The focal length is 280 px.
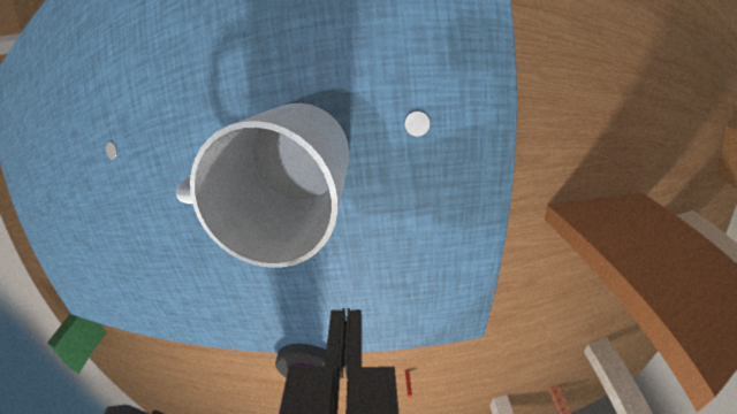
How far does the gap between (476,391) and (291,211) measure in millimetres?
2541

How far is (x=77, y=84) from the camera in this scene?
0.174m

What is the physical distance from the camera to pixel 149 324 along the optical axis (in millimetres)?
341

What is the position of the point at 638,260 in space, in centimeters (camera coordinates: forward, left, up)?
(67.3, -99.9, -19.8)

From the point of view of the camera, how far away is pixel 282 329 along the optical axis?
1.052 feet

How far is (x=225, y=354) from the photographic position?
1663 millimetres

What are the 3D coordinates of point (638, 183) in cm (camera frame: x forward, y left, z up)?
(108.3, -158.2, 13.8)

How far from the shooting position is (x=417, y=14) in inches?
6.87

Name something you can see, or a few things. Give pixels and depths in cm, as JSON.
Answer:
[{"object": "mug", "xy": [271, 184], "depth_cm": 23.1}, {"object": "coin", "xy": [417, 123], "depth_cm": 21.1}]

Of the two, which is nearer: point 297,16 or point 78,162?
point 297,16

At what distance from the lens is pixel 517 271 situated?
4.310 feet

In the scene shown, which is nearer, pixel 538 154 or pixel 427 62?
pixel 427 62

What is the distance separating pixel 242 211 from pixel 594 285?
6.934 feet

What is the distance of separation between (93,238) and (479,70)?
0.522 m

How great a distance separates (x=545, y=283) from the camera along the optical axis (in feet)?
4.476

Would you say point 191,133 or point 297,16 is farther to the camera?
point 191,133

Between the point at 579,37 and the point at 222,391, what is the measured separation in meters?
3.577

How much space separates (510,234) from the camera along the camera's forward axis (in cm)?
120.7
